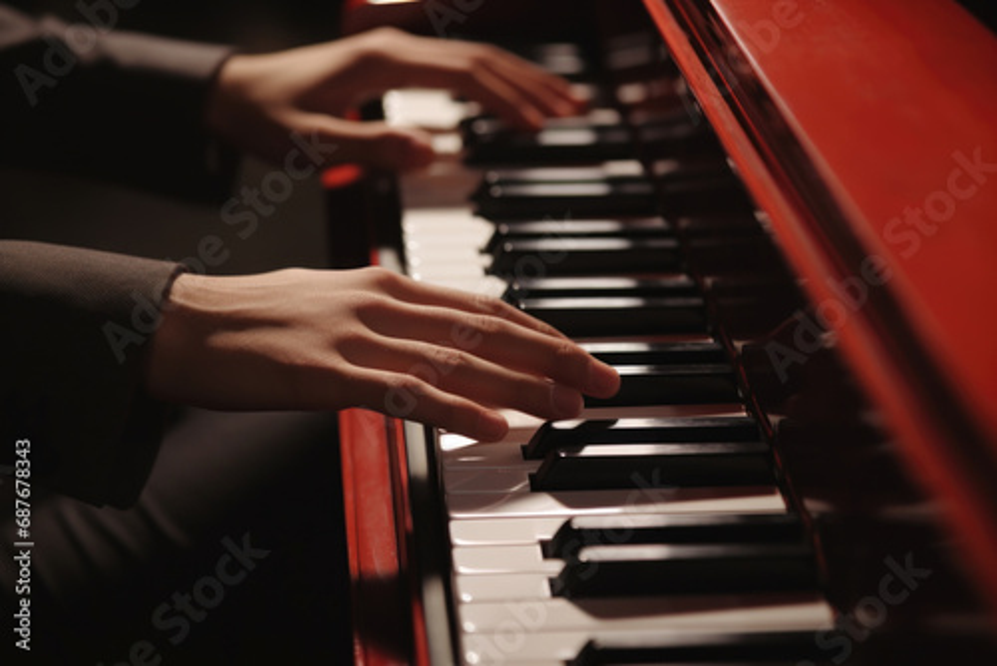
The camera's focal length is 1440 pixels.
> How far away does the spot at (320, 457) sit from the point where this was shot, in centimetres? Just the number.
71.9
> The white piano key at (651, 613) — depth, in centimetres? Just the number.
52.4
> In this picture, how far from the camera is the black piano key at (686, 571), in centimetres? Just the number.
53.0
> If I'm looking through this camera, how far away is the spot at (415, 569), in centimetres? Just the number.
54.6
